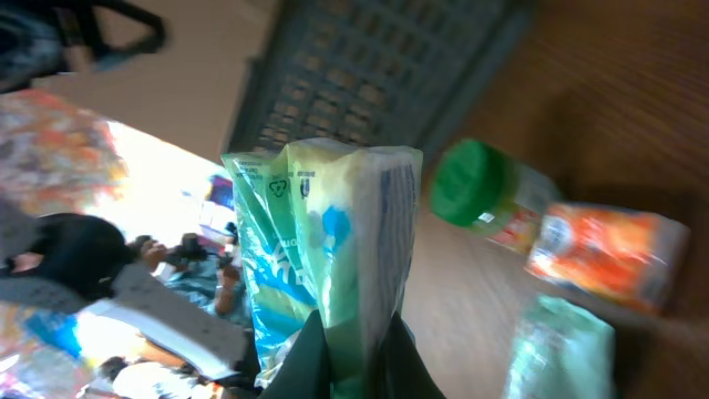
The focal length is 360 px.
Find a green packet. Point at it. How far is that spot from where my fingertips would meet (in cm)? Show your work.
Where the fingertips would meet: at (350, 330), depth ≈ 9.5 cm
Green packet: at (562, 350), depth ≈ 18.6 cm
Ahead = object depth − fingertip depth = 18.6 − 9.5 = 9.1 cm
Right of the fingertips ≈ 11.1 cm
Down from the fingertips ≈ 4.5 cm
Total distance = √(ahead² + right² + down²) = √(9.1² + 11.1² + 4.5²) = 15.0 cm
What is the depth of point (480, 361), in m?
0.295
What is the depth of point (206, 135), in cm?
84.0
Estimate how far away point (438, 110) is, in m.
0.498
